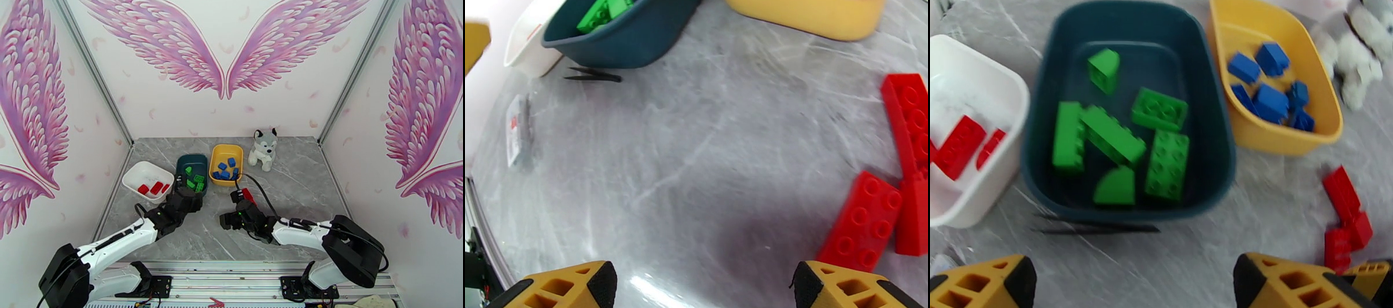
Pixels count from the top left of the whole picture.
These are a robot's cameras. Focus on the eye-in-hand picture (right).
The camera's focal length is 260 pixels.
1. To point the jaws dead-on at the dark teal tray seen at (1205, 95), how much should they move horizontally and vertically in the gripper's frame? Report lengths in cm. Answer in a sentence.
I'd say 6.5 cm to the right and 1.0 cm up.
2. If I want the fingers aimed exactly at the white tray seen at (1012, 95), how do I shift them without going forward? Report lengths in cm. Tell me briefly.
About 12.5 cm to the left and 1.6 cm up.
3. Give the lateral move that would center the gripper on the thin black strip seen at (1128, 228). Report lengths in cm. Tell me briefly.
Roughly 1.0 cm to the left.
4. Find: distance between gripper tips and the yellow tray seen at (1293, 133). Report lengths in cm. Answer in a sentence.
That's about 19.3 cm.
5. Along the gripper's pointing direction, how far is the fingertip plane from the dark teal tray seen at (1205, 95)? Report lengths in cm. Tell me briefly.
Looks like 18.0 cm.
